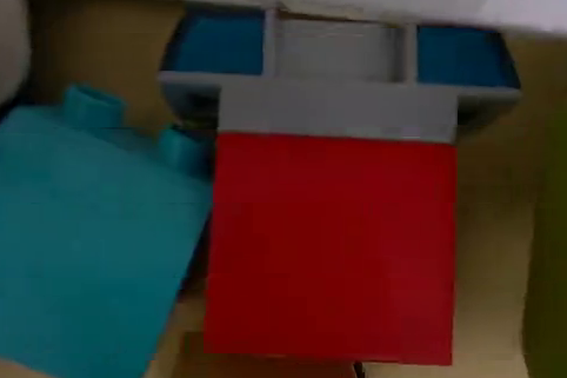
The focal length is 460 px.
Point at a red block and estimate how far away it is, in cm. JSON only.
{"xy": [333, 257], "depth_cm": 6.0}
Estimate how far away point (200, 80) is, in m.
0.061
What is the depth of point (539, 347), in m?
0.062
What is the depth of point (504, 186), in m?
0.086
